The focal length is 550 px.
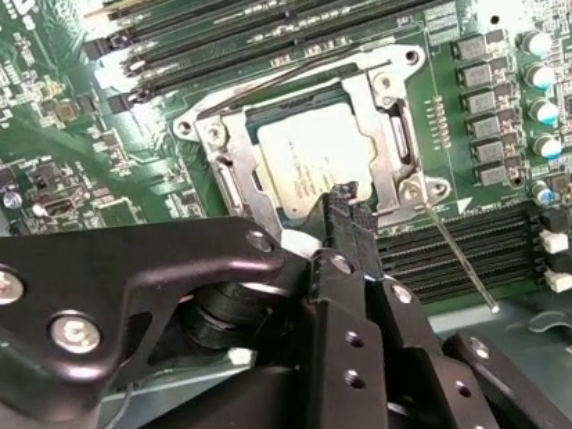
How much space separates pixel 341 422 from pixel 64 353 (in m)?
0.038

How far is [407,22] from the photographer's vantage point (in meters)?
0.207

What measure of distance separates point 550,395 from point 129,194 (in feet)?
0.627

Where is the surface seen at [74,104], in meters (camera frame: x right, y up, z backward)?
(-0.086, 0.044, -0.228)

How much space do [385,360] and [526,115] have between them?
5.79 inches

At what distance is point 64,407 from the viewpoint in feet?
0.225

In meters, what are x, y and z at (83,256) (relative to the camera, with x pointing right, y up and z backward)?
(-0.032, -0.007, -0.088)

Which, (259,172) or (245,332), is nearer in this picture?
(245,332)

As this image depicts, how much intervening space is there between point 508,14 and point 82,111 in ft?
0.559

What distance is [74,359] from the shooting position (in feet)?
0.226

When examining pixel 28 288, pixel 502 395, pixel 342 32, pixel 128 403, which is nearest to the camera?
pixel 28 288

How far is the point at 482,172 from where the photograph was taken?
22.3cm

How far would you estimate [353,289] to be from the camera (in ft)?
0.409

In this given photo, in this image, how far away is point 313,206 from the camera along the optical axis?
0.743ft

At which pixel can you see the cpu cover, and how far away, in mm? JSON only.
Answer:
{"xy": [392, 134], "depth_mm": 218}

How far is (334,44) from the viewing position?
212mm

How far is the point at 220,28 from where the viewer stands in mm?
210

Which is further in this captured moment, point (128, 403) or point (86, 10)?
point (128, 403)
